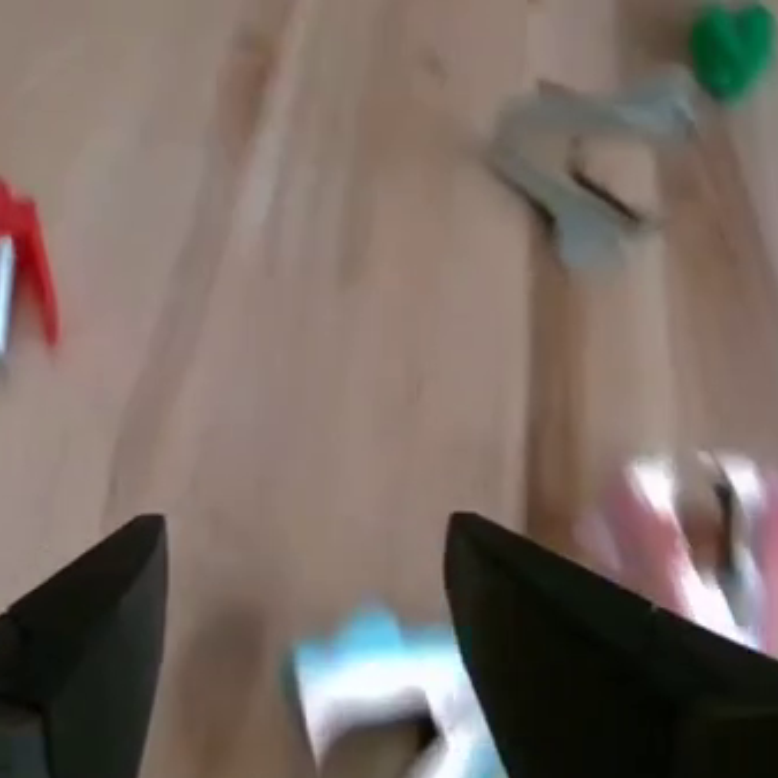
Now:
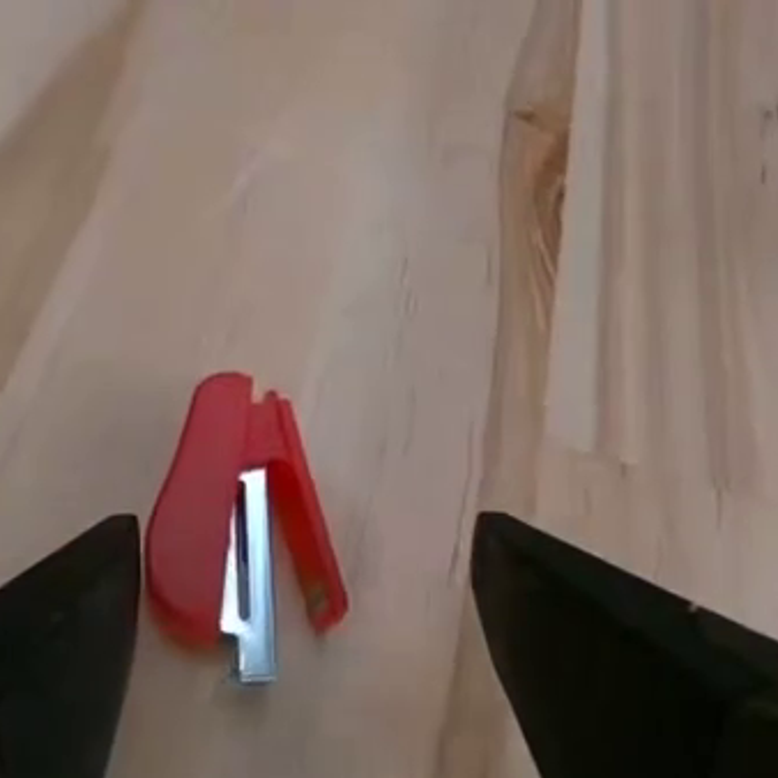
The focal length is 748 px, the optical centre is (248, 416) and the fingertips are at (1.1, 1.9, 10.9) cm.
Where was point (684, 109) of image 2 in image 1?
[367, 50]
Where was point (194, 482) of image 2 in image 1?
out of view
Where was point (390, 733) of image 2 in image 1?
[93, 405]
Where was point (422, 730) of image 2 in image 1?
[116, 405]
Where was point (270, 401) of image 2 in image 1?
[22, 201]
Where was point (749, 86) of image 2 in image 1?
[419, 39]
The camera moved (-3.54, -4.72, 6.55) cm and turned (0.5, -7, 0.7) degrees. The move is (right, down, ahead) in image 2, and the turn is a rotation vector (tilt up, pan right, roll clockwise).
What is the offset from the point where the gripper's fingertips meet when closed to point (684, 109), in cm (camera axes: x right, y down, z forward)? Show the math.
Same point in image 1: (367, 50)
Lens distortion: small
With the camera's turn undone = (367, 50) rotated by (-0.5, 7, -0.7) degrees = (458, 46)
Shift in x = 458 − 684 = -226 px
Pixels from centre = 458 − 248 = 210 px
Depth = (focal length × move right − pixels from centre × move ahead) ÷ shift = (748 × (-3.54) − 210 × 6.55) ÷ (-226) = (-2647.92 − 1375.5) ÷ (-226) = -4023.42 ÷ (-226) = 17.8 cm
Right of the camera ≈ 10.5 cm
Down from the camera ≈ -7.4 cm
Offset = (right, down, depth) − fingertips = (10.5, -7.4, 17.8) − (1.1, 1.9, 10.9) = (9.4, -9.3, 6.9) cm
Would closing now pinch that exact spot? no
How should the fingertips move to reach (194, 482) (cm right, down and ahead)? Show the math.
Same point in image 1: out of view, so can't triangulate
Depth by eye ≈ 10.9 cm
Right of the camera = (x − centre x) × depth ÷ focal length = (194 − 248) × 10.9 ÷ 748 = -0.8 cm
Down from the camera = (y − centre y) × depth ÷ focal length = (482 − 416) × 10.9 ÷ 748 = 1.0 cm
Offset = (right, down, depth) − fingertips = (-0.8, 1.0, 10.9) − (1.1, 1.9, 10.9) = (-1.9, -0.9, 0.0) cm
Would closing now pinch that exact spot? yes
